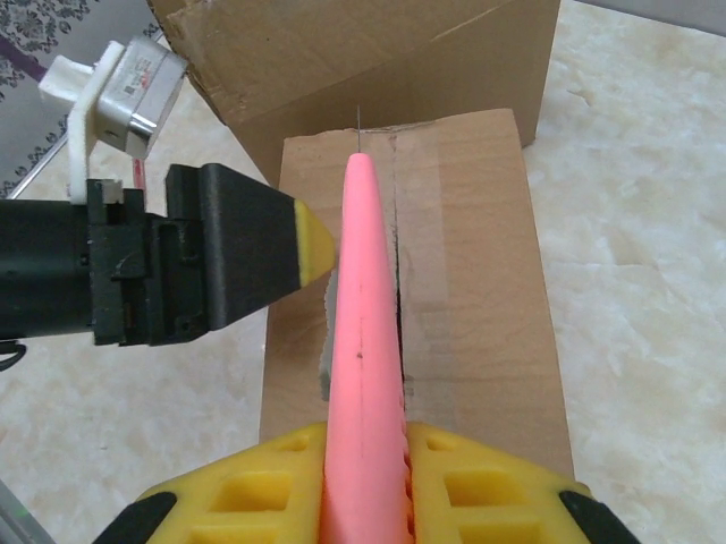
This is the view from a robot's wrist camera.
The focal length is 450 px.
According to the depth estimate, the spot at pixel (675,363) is 33.0 centimeters from the camera.
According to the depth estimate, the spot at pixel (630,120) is 40.8 centimeters from the camera.
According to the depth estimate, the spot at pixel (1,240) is 15.4 centimeters from the camera.
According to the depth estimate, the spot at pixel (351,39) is 25.3 centimeters from the camera.
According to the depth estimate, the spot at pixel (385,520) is 5.9 centimeters from the camera.
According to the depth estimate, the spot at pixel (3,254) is 15.3 centimeters from the camera.
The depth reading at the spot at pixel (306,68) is 25.9 centimeters.
